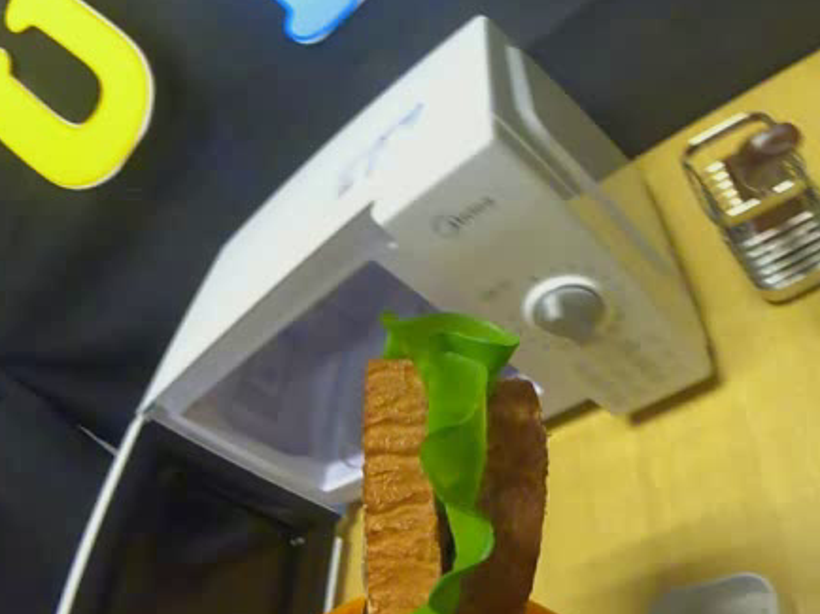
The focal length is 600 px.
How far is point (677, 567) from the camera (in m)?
0.31
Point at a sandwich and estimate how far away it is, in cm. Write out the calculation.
Location: (450, 414)
Edges: (364, 537), (540, 541)
Span in pixels = sqrt((540 - 364)**2 + (541 - 537)**2) = 176 px
True span ~ 3.5 cm
Depth = focal length * true span / span in pixels = 600 * 3.5 / 176 = 11.9 cm
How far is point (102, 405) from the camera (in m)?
0.89
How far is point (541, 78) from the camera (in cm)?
43.4
